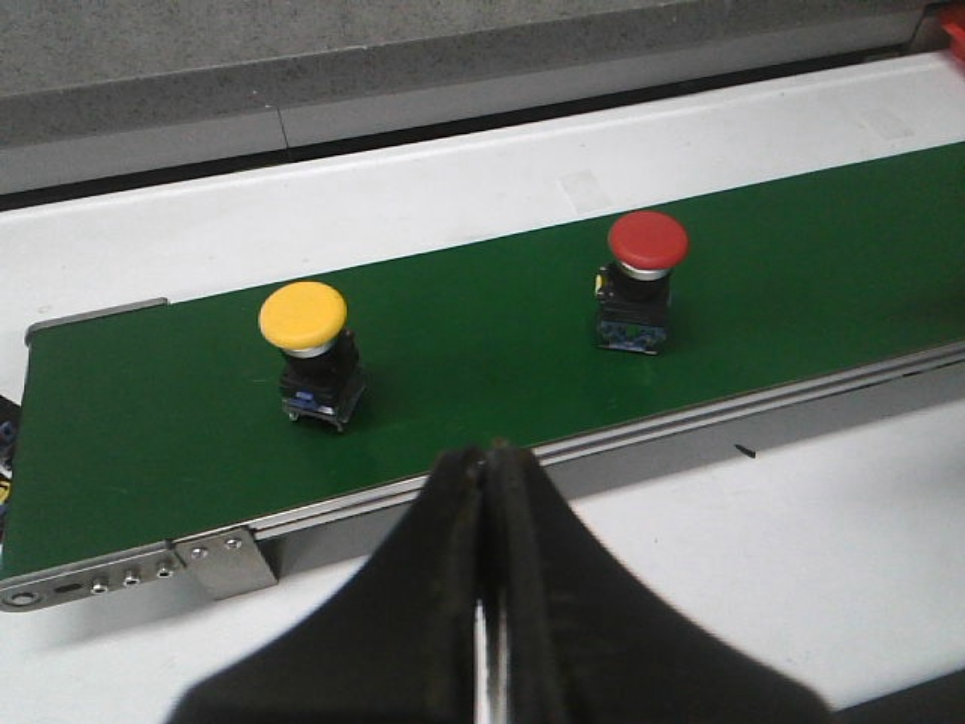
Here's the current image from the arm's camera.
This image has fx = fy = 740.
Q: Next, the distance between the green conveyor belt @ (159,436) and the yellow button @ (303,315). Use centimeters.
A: 11.6 centimeters or so.
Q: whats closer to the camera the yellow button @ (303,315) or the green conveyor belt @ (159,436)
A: That would be the yellow button.
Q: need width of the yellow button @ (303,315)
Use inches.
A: It's about 1.5 inches across.
